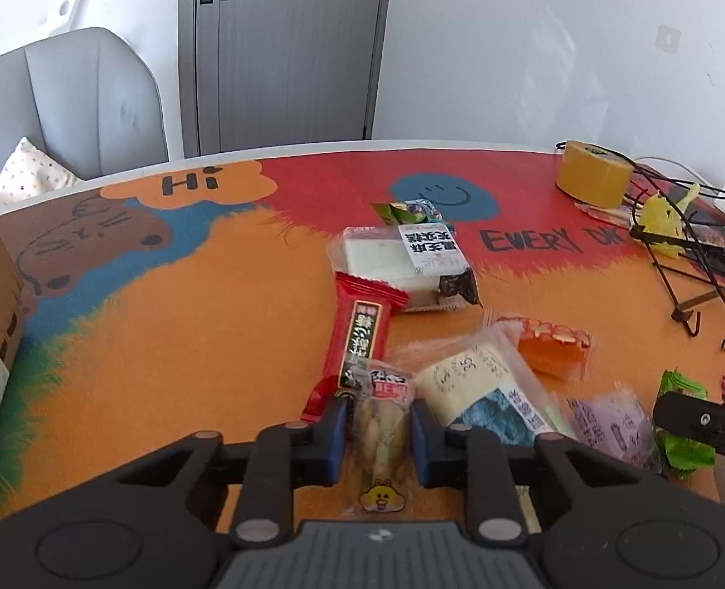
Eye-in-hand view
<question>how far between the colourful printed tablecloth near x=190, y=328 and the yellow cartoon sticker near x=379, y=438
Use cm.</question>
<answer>Roughly 12 centimeters in a straight line.</answer>
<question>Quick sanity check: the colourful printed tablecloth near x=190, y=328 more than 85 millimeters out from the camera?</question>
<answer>Yes.</answer>
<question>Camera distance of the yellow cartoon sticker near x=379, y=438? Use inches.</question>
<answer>Looks like 5 inches.</answer>
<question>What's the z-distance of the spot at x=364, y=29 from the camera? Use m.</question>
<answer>Roughly 1.54 meters from the viewpoint.</answer>
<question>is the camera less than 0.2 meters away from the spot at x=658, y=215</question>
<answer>No.</answer>
